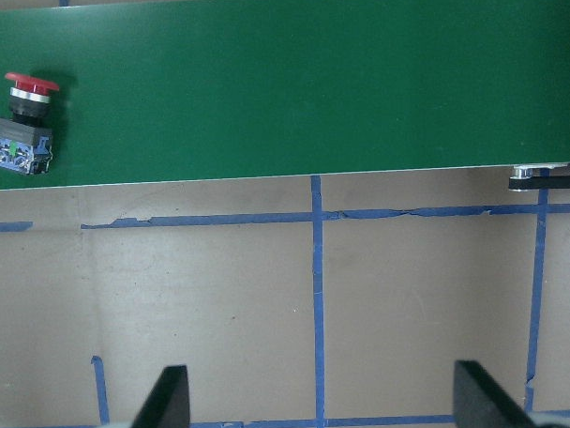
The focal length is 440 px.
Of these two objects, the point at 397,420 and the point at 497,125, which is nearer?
the point at 497,125

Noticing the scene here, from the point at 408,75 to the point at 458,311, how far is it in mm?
260

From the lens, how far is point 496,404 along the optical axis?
0.379 ft

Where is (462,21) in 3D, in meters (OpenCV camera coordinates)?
(0.148, -0.161, 0.363)

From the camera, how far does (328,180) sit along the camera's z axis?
0.452 m

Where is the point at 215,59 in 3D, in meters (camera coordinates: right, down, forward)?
(-0.059, -0.130, 0.368)

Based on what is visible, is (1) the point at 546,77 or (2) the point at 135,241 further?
(2) the point at 135,241

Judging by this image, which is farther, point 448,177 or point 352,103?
point 448,177

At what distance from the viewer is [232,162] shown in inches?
14.81

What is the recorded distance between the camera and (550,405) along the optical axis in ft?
1.612

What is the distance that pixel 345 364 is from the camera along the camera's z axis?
484 millimetres

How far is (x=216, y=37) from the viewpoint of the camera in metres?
0.366

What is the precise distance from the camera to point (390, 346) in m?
0.480

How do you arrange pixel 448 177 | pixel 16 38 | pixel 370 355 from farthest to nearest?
pixel 370 355 → pixel 448 177 → pixel 16 38

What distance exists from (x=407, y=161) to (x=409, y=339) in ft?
0.697

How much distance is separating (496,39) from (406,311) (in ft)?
0.912

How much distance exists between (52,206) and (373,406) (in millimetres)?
412

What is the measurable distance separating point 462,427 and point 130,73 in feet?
1.155

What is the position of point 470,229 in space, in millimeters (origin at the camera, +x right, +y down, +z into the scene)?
(195, 16, 460)

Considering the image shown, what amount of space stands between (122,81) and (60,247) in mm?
201

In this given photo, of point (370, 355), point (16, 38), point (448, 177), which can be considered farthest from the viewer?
point (370, 355)

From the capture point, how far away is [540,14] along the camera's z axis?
14.29 inches

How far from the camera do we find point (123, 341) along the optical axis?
0.480 metres
